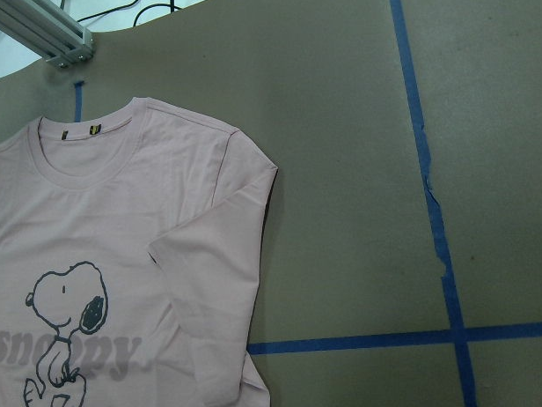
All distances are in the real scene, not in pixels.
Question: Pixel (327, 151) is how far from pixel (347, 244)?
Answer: About 3.6in, straight-line.

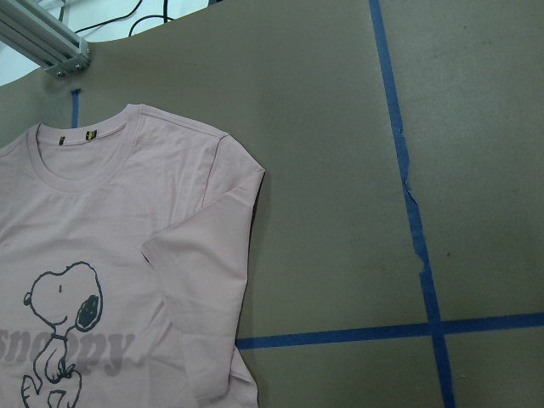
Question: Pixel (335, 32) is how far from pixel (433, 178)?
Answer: About 7.5in, straight-line.

